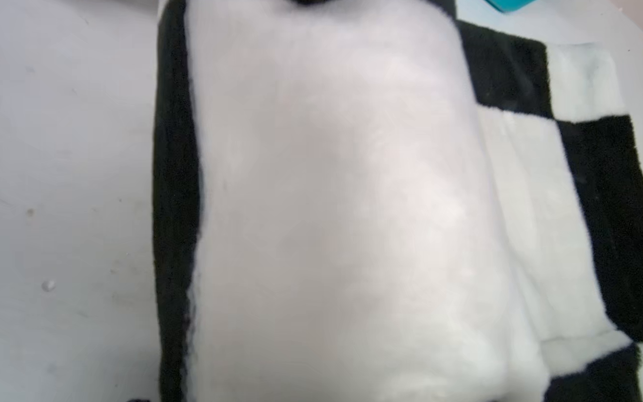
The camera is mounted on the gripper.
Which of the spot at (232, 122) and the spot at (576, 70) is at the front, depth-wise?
the spot at (232, 122)

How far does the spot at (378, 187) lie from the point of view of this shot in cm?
8.6 cm

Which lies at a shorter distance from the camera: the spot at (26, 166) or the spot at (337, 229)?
the spot at (337, 229)

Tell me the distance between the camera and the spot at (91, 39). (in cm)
13.4 cm

